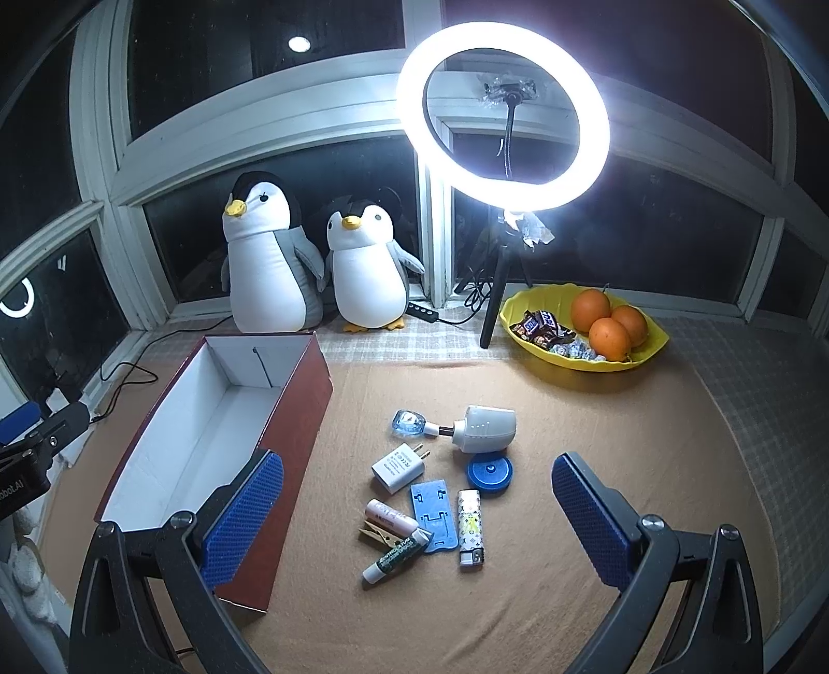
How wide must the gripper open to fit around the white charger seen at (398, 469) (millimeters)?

The white charger seen at (398, 469): about 40 millimeters.

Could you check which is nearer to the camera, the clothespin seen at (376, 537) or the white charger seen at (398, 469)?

The clothespin sits closer.

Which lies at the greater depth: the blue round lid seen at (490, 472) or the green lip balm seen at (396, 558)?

The blue round lid is the farther one.

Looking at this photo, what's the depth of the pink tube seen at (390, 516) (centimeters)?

It's about 28.5 centimeters away.

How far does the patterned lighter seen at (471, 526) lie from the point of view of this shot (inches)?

The depth is 11.0 inches.

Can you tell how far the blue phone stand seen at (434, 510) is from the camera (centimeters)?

It's roughly 30.1 centimeters from the lens.

